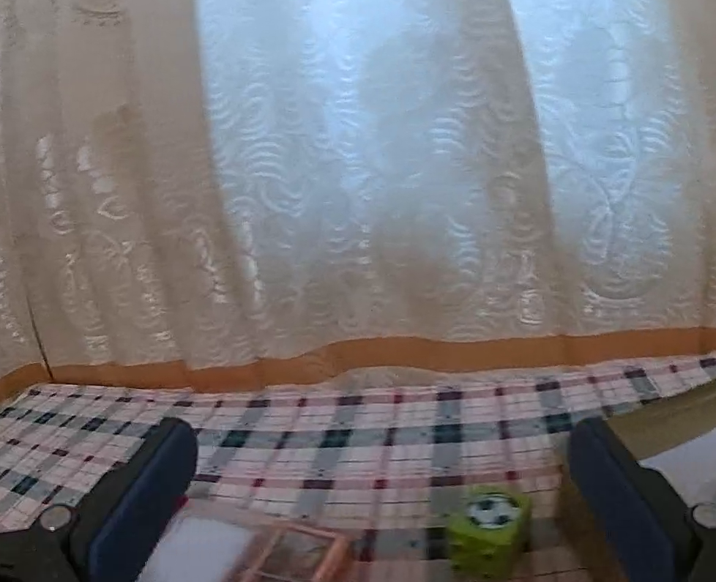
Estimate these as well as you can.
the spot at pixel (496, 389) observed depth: 36.3 cm
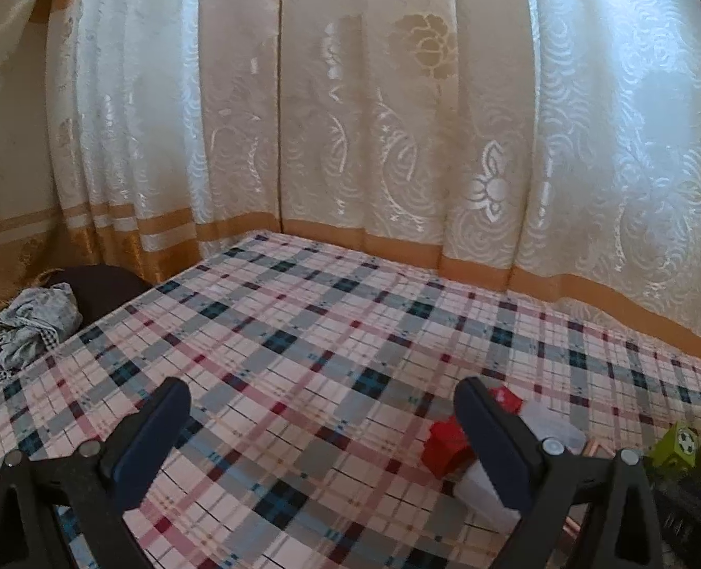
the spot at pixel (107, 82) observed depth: 41.7 cm
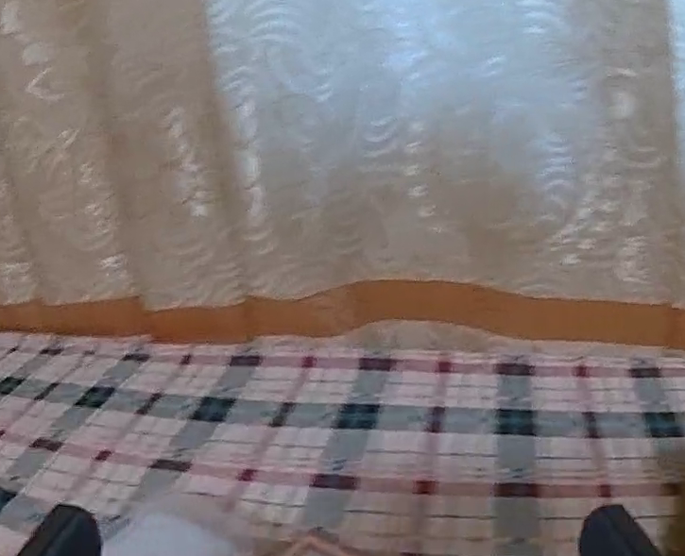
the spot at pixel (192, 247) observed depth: 37.5 cm
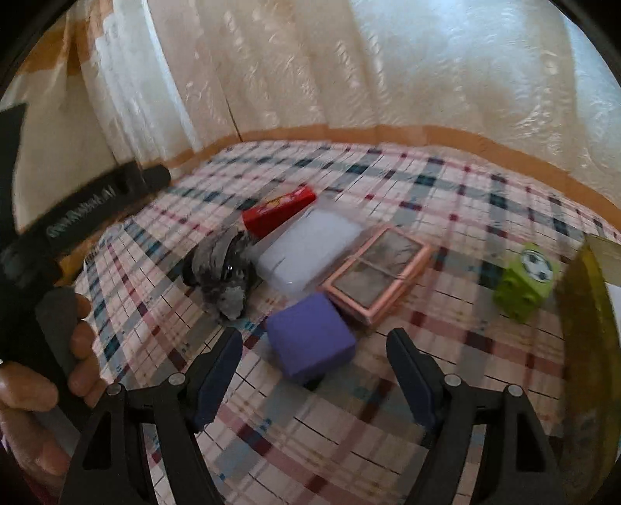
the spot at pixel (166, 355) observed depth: 14.7 cm
